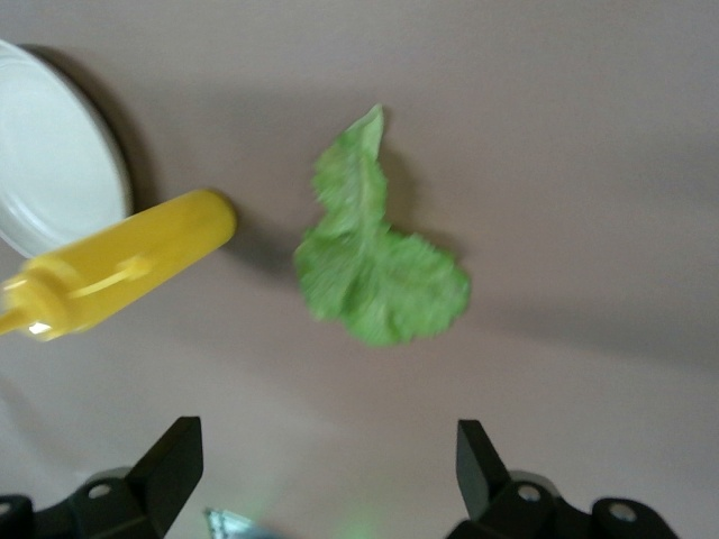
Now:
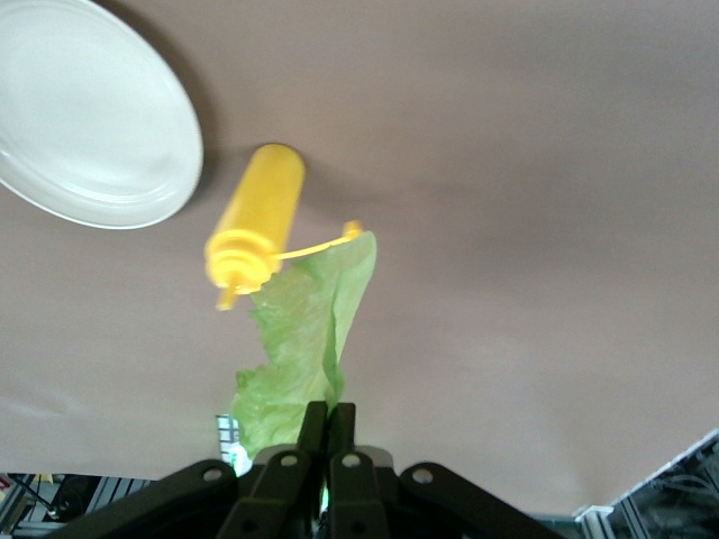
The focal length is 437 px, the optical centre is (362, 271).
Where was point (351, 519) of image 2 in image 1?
on the gripper
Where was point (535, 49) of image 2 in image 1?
[481, 36]
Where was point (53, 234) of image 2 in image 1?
hidden
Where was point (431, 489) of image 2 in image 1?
on the gripper
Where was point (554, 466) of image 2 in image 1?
out of view
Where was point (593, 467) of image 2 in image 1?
out of view
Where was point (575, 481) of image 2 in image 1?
out of view
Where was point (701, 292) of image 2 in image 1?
out of view
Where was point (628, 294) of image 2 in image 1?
out of view
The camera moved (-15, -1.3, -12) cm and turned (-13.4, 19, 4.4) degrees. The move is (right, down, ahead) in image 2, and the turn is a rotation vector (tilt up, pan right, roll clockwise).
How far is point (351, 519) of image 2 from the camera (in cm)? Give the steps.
In image 1: it moves with the camera, so can't triangulate
Estimated depth ≈ 8.9 cm
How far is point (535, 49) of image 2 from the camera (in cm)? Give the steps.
In image 1: (481, 36)
Lens distortion: small
Corrected for the turn = (481, 36) rotated by (13.4, -19, -4.4) degrees = (315, -112)
Shift in x = 315 - 535 = -220 px
Pixels from centre = 315 - 362 = -47 px
Depth = (focal length × move right - pixels from centre × move ahead) / shift = (437 × (-15) - (-47) × (-12)) / (-220) = (-6555 - 564) / (-220) = -7119 / (-220) = 32.4 cm
